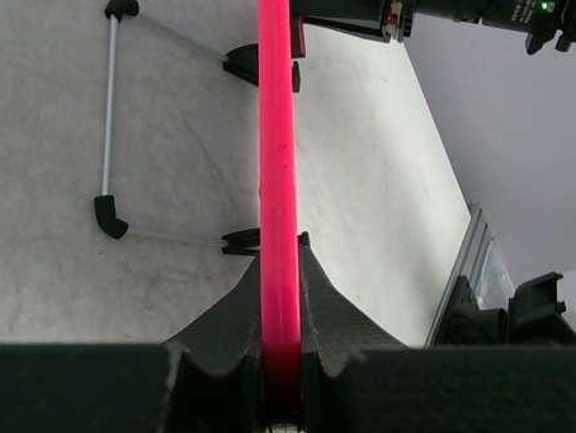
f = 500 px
Camera distance of point (529, 419)? Use cm.

3.1 cm, roughly.

Distance of point (31, 99) from the lens? Use cm.

Close to 26.0 cm.

Estimate the camera's range to point (222, 382). Use cm.

4.3 cm from the camera.

